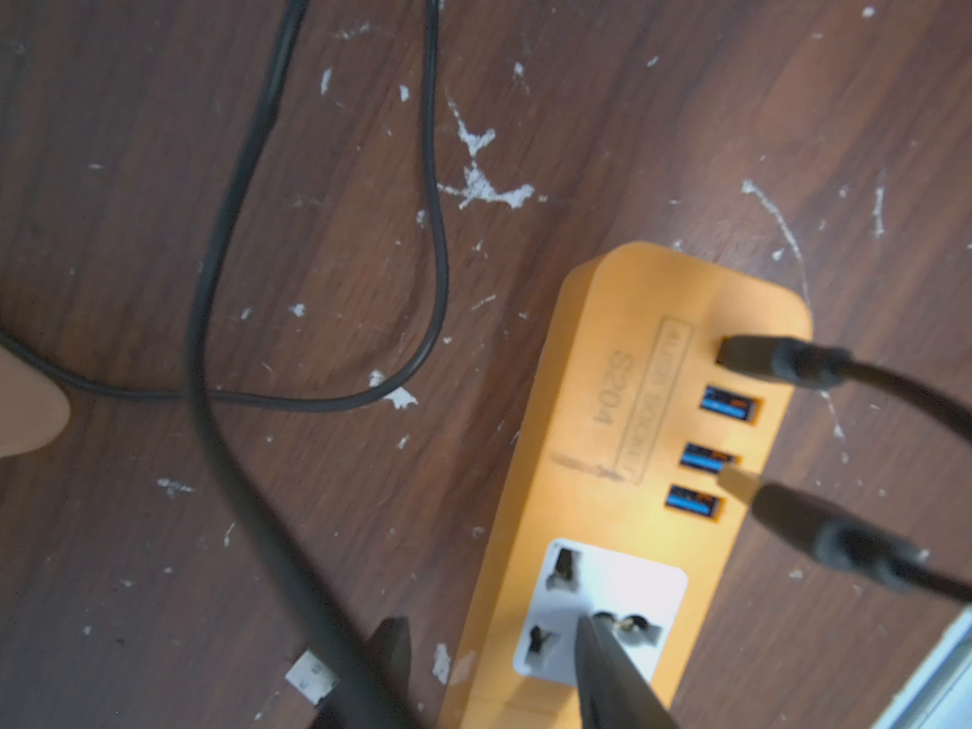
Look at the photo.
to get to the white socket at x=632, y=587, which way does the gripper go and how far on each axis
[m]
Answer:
0.033 to the right; 0.007 up; 0.001 forward
